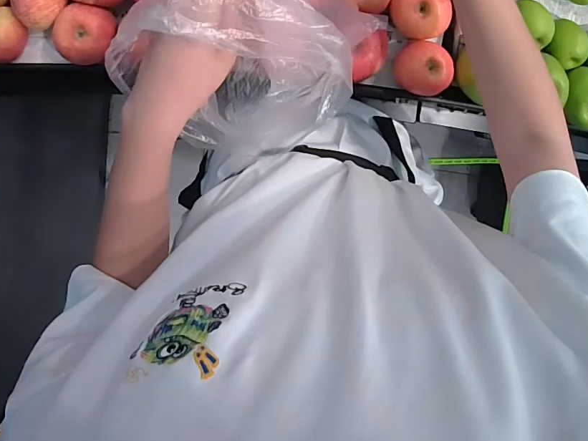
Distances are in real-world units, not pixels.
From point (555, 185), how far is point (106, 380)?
351mm

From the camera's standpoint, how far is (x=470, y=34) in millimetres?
363

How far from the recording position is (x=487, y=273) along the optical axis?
29.2cm

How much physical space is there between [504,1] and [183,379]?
394 millimetres

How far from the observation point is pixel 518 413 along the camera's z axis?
203mm

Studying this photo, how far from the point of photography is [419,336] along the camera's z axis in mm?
250

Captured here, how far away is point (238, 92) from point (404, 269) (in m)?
0.25

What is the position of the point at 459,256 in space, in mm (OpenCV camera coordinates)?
(124, 28, 315)

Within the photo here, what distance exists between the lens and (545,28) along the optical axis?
480 mm

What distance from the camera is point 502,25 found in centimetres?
33.5

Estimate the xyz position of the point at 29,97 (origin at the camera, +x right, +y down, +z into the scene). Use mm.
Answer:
(-618, -283, 873)

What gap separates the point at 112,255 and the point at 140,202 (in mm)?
67

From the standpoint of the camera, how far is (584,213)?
0.30m

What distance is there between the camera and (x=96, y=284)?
1.181 ft

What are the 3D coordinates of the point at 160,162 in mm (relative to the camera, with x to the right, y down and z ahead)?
(-111, -48, 353)

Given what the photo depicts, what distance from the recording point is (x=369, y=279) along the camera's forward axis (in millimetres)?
298
